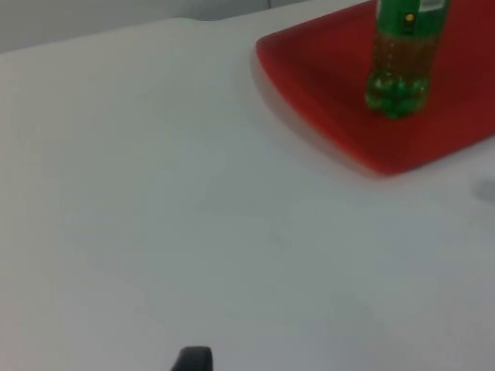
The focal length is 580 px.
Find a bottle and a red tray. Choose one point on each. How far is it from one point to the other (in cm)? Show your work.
Bottle: at (410, 13), depth ≈ 49.7 cm
Red tray: at (315, 61), depth ≈ 65.8 cm
Offset in the image plane ≈ 5.6 cm
Depth offset = 65.8 - 49.7 = 16.1 cm
Total distance = √(offset in the image plane² + depth offset²) = √(5.6² + 16.1²) = 17.0 cm
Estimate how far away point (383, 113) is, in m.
0.59
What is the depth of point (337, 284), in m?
0.47
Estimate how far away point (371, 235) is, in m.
0.50
